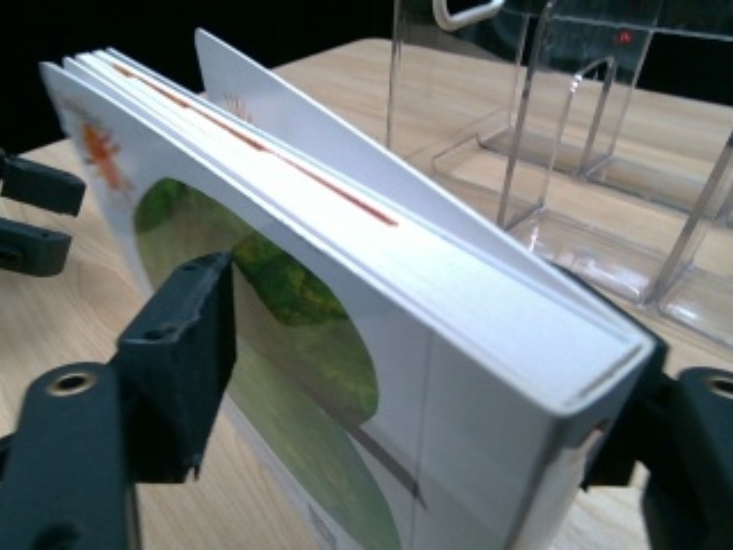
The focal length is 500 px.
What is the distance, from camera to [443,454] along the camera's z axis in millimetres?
75

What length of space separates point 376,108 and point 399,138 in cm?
16.2

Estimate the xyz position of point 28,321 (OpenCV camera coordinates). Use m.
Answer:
(-0.168, 0.023, 0.233)

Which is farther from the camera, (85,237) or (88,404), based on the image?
(85,237)

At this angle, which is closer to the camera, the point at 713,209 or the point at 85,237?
the point at 713,209

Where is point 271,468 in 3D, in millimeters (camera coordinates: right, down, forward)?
(-33, 66, 169)

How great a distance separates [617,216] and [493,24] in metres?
0.143

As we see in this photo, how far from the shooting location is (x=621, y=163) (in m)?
0.348

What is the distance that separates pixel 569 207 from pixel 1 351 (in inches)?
12.44

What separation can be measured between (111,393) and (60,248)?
20.4 cm

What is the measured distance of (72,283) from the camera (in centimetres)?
25.7

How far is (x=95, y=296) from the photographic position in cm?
24.8

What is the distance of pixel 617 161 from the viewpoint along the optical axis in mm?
352

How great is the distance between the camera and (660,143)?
37.7 cm

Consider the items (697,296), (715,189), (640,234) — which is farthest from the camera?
(640,234)

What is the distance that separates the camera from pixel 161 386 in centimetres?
6.9

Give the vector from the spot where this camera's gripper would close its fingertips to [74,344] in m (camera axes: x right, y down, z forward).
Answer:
(-0.136, 0.026, 0.109)

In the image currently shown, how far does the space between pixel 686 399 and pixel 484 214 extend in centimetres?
24.3

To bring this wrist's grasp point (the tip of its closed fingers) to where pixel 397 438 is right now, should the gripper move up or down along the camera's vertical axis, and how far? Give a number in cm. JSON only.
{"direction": "down", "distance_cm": 2.1}

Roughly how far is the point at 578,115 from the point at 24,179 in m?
0.405

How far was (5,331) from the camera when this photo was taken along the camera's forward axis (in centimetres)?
22.9

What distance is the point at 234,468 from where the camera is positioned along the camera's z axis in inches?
6.92

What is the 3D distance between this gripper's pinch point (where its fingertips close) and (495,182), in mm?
250

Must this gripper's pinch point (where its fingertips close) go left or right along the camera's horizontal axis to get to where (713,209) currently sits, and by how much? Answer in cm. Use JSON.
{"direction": "right", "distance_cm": 14.0}

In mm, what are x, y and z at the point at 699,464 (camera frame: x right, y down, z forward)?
(39, 22, 62)

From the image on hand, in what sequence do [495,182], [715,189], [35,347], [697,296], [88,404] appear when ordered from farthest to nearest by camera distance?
[495,182] > [697,296] > [35,347] > [715,189] > [88,404]

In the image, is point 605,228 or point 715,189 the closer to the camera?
point 715,189
